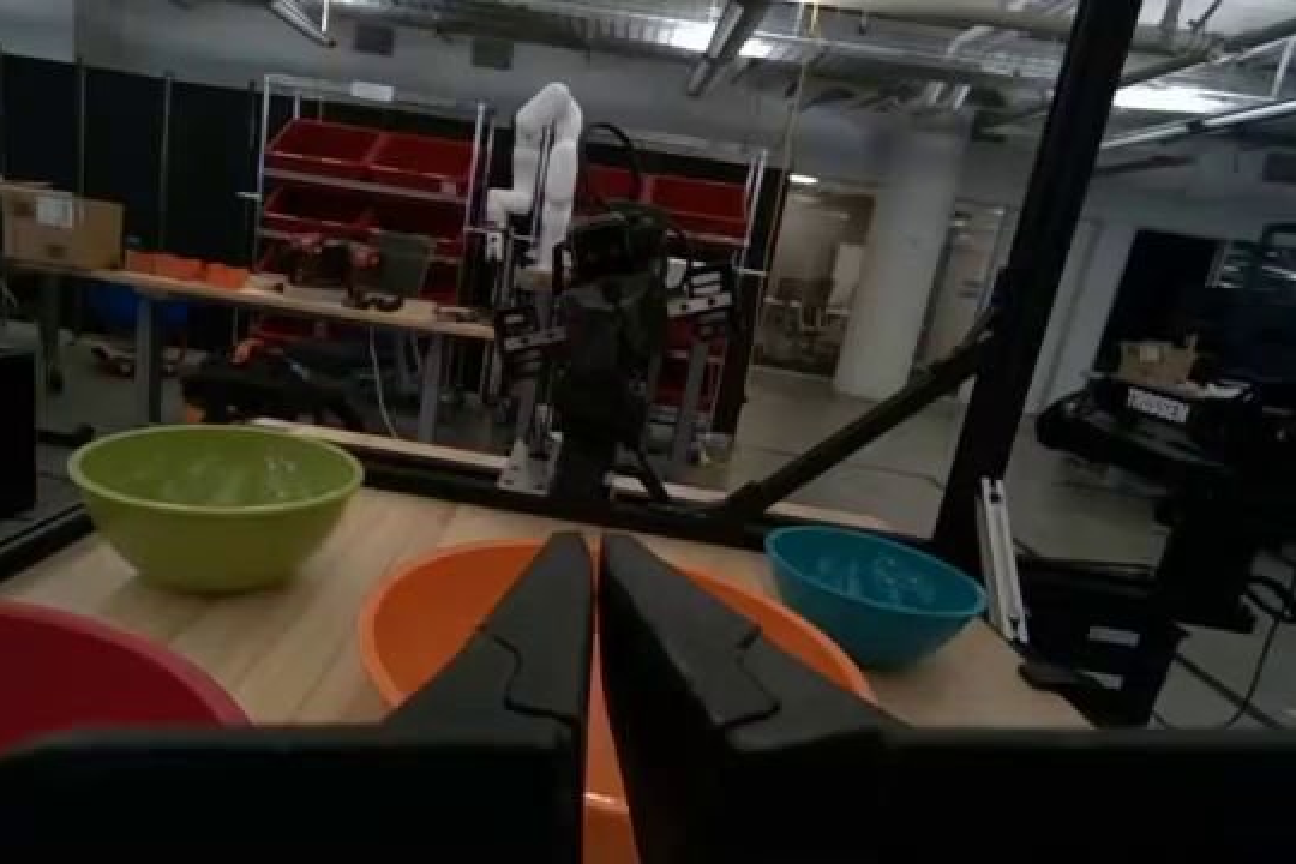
Prompt: Considering the location of the orange bowl at (433, 601), what displacement along the camera's left/right, up/down and forward/back would the green bowl at (200, 526) need to reach it? I need it in mm.
Response: right: 150 mm, then down: 33 mm, then back: 59 mm

Prompt: In the robot's view, is the green bowl at (200, 526) wider than 60 mm? Write 1 for yes and 0 for no.
Response: 1

